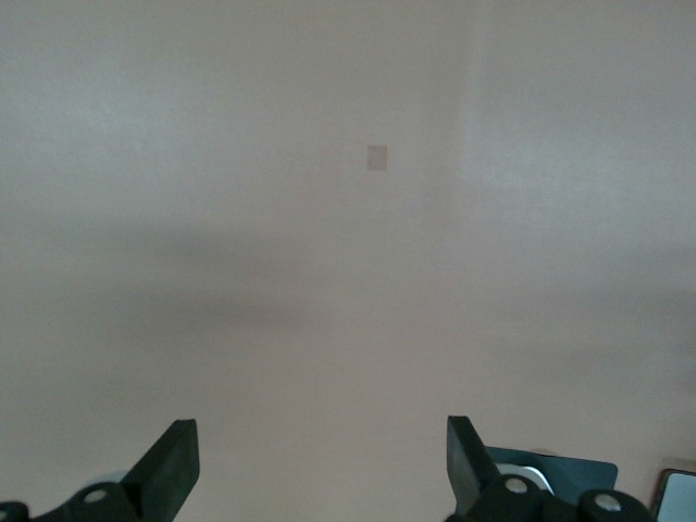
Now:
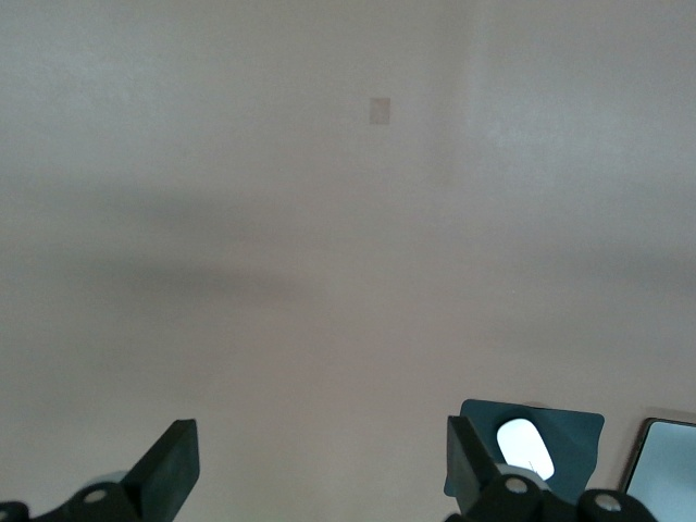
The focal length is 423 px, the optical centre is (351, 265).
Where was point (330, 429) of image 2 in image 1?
[331, 473]
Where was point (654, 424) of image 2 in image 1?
[672, 476]
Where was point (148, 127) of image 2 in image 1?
[158, 175]
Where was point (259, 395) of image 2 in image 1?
[259, 437]
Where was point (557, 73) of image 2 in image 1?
[549, 120]
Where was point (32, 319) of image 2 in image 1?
[42, 357]
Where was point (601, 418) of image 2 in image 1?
[615, 467]
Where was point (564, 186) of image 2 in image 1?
[562, 228]
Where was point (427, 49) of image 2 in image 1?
[422, 100]
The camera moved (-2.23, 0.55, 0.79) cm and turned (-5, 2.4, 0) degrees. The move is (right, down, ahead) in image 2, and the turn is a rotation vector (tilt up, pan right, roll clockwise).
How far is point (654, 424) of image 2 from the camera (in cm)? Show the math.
Same point in image 1: (672, 476)
Lens distortion: small
Without the rotation = (672, 476) rotated by (5, -2.4, 0) degrees = (634, 426)
Disparity in x = 634 - 654 = -20 px
Pixels from centre = 634 - 351 = 283 px
Depth = (focal length × move right - pixels from centre × move ahead) / disparity = (423 × (-2.23) - 283 × 0.79) / (-20) = (-943.29 - 223.57) / (-20) = -1166.86 / (-20) = 58.3 cm
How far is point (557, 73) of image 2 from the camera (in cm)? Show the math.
Same point in image 1: (549, 120)
Lens distortion: small
Without the rotation = (549, 120) rotated by (5, -2.4, 0) degrees = (534, 81)
Disparity in x = 534 - 557 = -23 px
Pixels from centre = 534 - 351 = 183 px
Depth = (focal length × move right - pixels from centre × move ahead) / disparity = (423 × (-2.23) - 183 × 0.79) / (-23) = (-943.29 - 144.57) / (-23) = -1087.86 / (-23) = 47.3 cm
